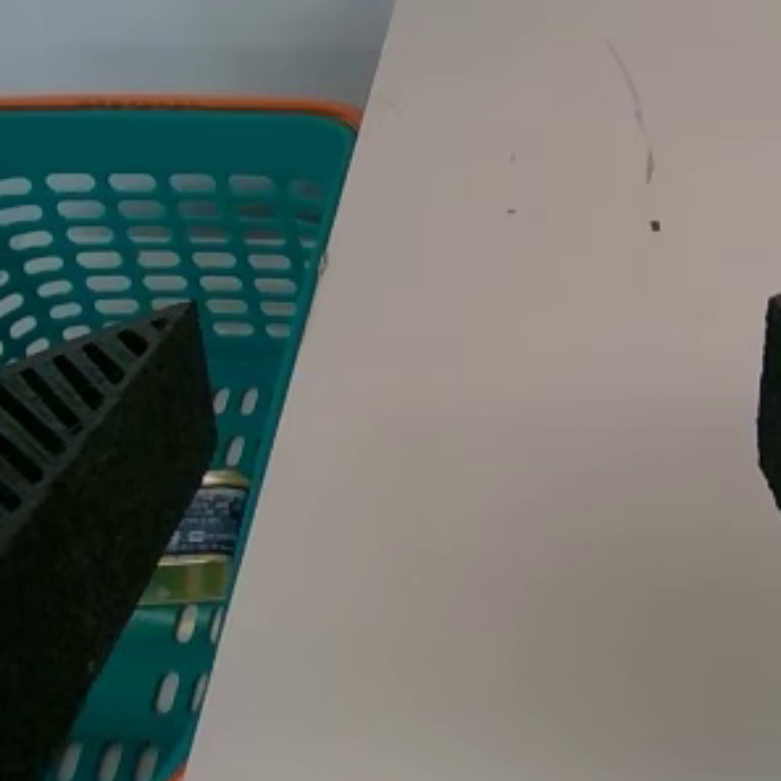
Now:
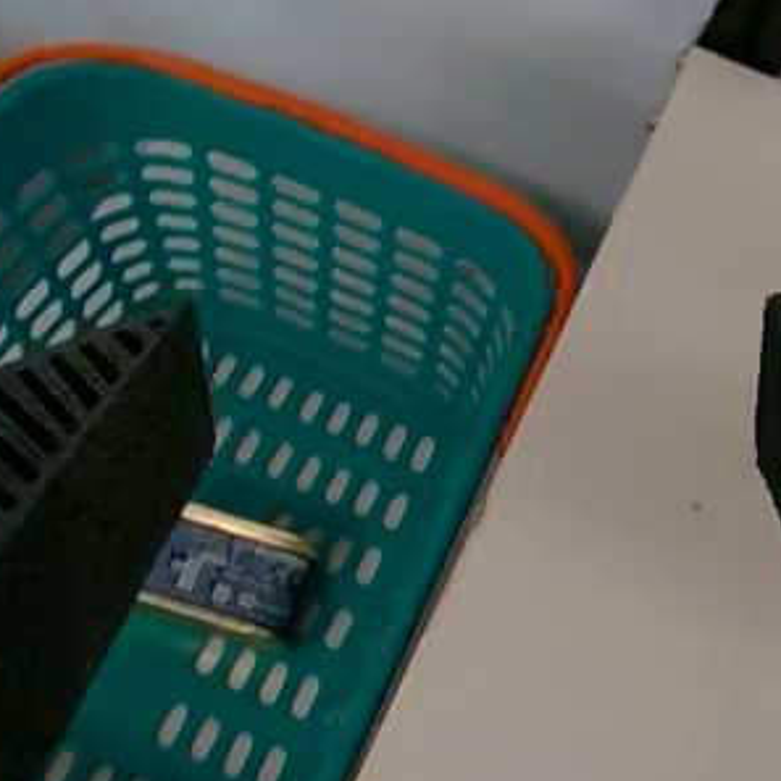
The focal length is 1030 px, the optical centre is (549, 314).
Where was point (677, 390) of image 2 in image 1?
[470, 144]
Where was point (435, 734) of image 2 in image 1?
[331, 418]
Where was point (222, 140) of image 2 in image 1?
[51, 158]
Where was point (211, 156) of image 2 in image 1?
[49, 180]
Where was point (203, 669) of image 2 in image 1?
[185, 637]
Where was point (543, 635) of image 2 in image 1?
[405, 327]
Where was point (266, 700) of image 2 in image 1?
hidden
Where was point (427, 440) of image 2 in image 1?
hidden
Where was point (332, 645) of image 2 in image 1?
hidden
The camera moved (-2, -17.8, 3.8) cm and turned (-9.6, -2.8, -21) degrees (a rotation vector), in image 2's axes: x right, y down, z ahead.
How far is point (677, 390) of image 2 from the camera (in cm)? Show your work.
Match in image 1: (470, 144)
Lens distortion: small
Corrected for the turn = (470, 144) rotated by (9.6, 2.8, 21) degrees = (618, -45)
Parallax in y = -45 - 390 = -435 px
Pixels from centre = -45 - 314 = -359 px
Depth = (focal length * move down - pixels from centre * move ahead) / parallax = (1030 * (-17.8) - (-359) * 3.8) / (-435) = (-18334 - (-1364.2)) / (-435) = -16969.8 / (-435) = 39.0 cm
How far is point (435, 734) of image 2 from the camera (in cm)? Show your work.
Match in image 1: (331, 418)
Lens distortion: small
Corrected for the turn = (331, 418) rotated by (9.6, 2.8, 21) degrees = (390, 173)
Parallax in y = 173 - 734 = -561 px
Pixels from centre = 173 - 314 = -141 px
Depth = (focal length * move down - pixels from centre * move ahead) / parallax = (1030 * (-17.8) - (-141) * 3.8) / (-561) = (-18334 - (-535.8)) / (-561) = -17798.2 / (-561) = 31.7 cm
